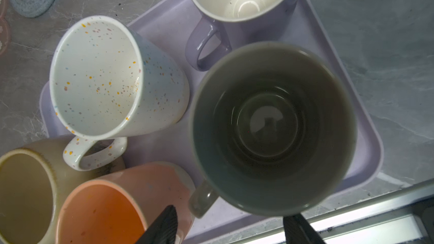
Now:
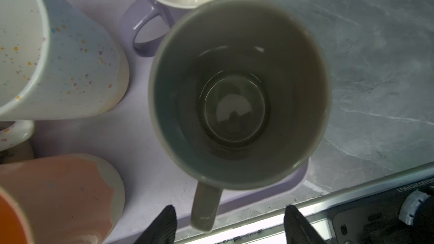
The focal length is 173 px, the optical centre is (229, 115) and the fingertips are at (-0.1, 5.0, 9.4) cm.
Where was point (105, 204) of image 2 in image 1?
[186, 202]
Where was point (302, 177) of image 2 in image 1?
[375, 169]
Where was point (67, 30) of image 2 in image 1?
[151, 60]
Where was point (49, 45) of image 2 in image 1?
[143, 74]
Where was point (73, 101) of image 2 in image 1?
[156, 117]
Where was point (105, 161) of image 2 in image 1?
[179, 166]
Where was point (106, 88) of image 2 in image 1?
[176, 103]
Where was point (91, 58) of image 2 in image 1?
[166, 80]
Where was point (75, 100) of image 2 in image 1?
[157, 116]
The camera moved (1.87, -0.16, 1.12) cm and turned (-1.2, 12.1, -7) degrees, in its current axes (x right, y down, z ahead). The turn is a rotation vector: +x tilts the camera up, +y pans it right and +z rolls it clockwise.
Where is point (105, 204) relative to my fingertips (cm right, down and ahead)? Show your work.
Same point in image 1: (186, 202)
Lens distortion: small
With the camera's turn undone = (186, 202) rotated by (1.2, -12.1, 7) degrees = (134, 196)
Disparity in x = 134 - 105 = 29 px
Pixels from centre = 134 - 229 = -95 px
Depth = (focal length · move right - pixels from centre · move ahead) / disparity = (173 · 1.87 - (-95) · 1.12) / 29 = (323.51 - (-106.4)) / 29 = 429.91 / 29 = 14.8 cm
Right of the camera ≈ -10.6 cm
Down from the camera ≈ 7.2 cm
From the fingertips = (right, down, depth) - fingertips = (-10.6, 7.2, 14.8) - (-0.1, 5.0, 9.4) = (-10.5, 2.2, 5.4) cm
Between the fingers? no
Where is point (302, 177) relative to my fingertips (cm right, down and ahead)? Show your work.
Same point in image 1: (375, 169)
Lens distortion: small, but non-square pixels can throw off triangulation
Depth by eye ≈ 17.7 cm
Right of the camera ≈ 7.5 cm
Down from the camera ≈ 6.0 cm
From the fingertips = (right, down, depth) - fingertips = (7.5, 6.0, 17.7) - (-0.1, 5.0, 9.4) = (7.6, 1.0, 8.3) cm
Between the fingers? no
